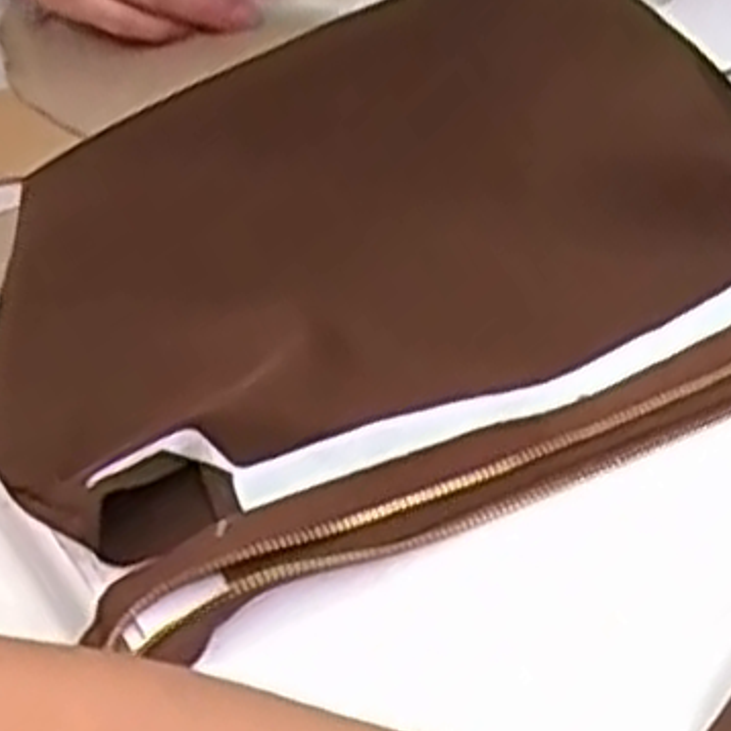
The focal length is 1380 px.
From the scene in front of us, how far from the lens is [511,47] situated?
54.6 cm

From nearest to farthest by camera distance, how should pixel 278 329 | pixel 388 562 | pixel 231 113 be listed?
1. pixel 388 562
2. pixel 278 329
3. pixel 231 113

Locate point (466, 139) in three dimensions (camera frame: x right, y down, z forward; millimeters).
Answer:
(39, -86, 531)

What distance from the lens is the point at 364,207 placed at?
520 millimetres

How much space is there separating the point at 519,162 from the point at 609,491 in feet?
0.451

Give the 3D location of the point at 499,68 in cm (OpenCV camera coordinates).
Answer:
(5.2, -11.5, 54.1)

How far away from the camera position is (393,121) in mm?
532

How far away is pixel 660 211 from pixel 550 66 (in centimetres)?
7.6

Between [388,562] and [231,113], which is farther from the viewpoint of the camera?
[231,113]

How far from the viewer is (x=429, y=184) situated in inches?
20.62

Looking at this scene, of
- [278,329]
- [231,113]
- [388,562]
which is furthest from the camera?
[231,113]

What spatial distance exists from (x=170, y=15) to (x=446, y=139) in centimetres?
18.5

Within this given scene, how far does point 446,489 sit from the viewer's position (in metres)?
0.448

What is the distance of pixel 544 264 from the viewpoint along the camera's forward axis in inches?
20.04

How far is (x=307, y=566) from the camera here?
43.0cm

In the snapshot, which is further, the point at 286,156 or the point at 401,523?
the point at 286,156

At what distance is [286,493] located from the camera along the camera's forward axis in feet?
1.457

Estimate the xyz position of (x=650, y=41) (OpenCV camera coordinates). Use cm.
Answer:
(11.1, -12.6, 54.2)

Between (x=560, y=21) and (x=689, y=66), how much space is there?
5.4cm

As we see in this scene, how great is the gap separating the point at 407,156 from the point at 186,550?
0.182 meters

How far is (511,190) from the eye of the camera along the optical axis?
0.520m

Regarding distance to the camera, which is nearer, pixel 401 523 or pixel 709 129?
pixel 401 523
